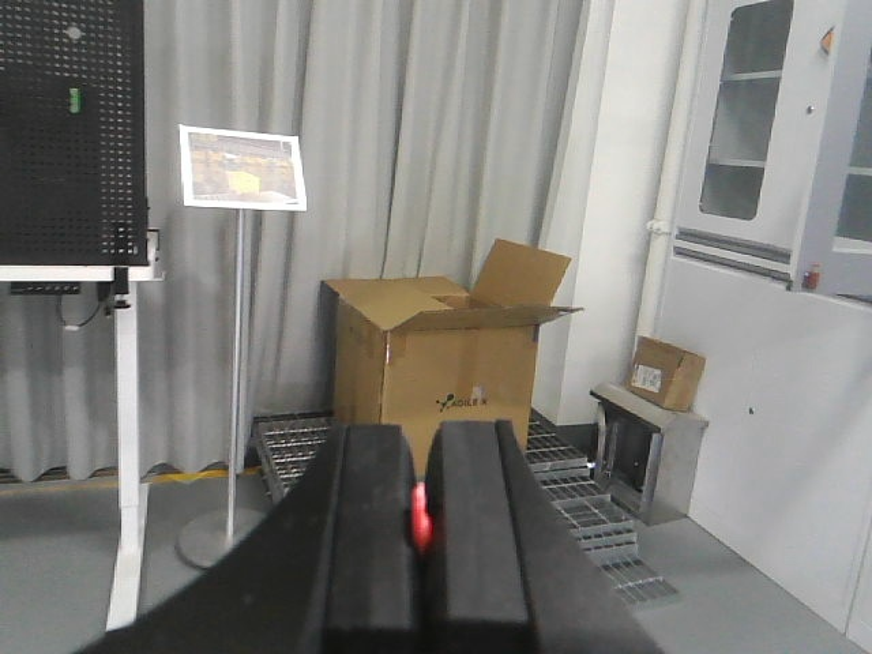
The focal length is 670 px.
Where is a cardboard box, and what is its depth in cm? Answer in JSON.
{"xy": [436, 360], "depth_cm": 185.0}
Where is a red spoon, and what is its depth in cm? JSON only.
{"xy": [420, 518], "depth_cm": 9.8}
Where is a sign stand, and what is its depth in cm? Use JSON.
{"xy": [241, 166], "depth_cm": 163.7}
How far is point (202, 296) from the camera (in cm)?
212.2
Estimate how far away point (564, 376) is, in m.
2.622
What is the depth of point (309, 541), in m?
0.083
